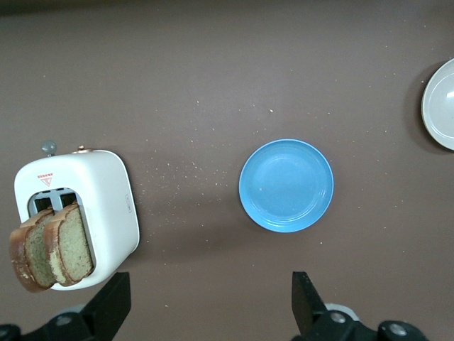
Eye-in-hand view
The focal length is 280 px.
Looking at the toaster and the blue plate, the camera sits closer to the toaster.
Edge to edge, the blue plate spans 20 cm.
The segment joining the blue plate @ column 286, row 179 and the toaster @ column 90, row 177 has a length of 38 cm.
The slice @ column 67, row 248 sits 39 cm from the camera.
